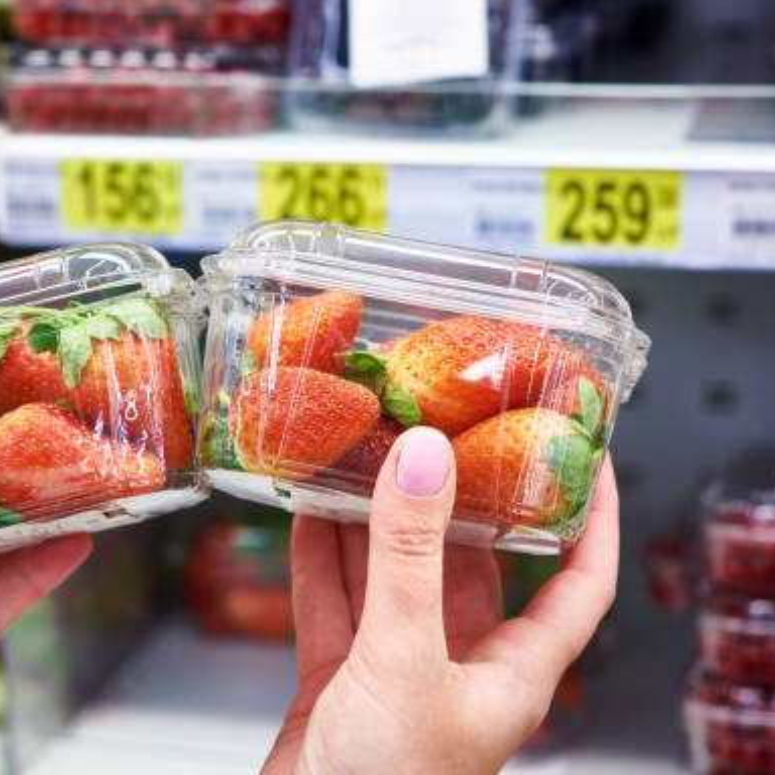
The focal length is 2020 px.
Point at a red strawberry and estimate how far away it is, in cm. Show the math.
Position in the image: (483, 370)
Opposite edges: (388, 372), (594, 370)
Apparent span = √((594 - 388)² + (372 - 370)²) = 206 px
Real span ≈ 5.7 cm
Depth = focal length · real span / apparent span = 2020 · 5.7 / 206 = 55.9 cm
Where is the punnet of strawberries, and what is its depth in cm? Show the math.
Position in the image: (402, 384)
Opposite edges: (225, 380), (604, 436)
Apparent span = √((604 - 225)² + (436 - 380)²) = 383 px
Real span ≈ 10.6 cm
Depth = focal length · real span / apparent span = 2020 · 10.6 / 383 = 55.9 cm
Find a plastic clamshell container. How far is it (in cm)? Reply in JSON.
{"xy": [9, 394], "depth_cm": 57.6}
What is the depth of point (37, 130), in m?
0.789
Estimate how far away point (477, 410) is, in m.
0.555
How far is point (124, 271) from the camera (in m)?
0.593
